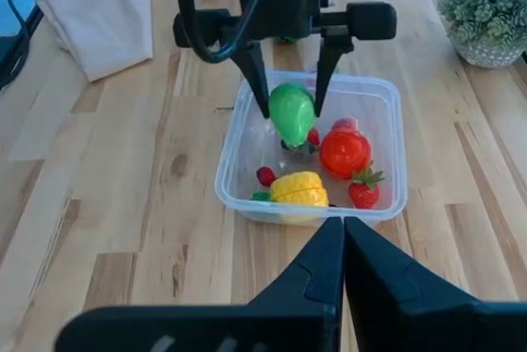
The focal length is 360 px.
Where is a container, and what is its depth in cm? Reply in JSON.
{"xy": [363, 98], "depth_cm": 39.9}
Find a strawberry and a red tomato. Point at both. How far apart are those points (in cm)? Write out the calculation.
Strawberry: pixel (365, 191), depth ≈ 36.1 cm
Red tomato: pixel (345, 148), depth ≈ 36.5 cm
Gap across the image ≈ 4.8 cm
Depth gap = 36.5 − 36.1 = 0.4 cm
Distance = √(gap across the image² + depth gap²) = √(4.8² + 0.4²) = 4.8 cm
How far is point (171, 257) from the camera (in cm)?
34.0
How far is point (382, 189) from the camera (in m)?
0.384
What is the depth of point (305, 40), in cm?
52.5
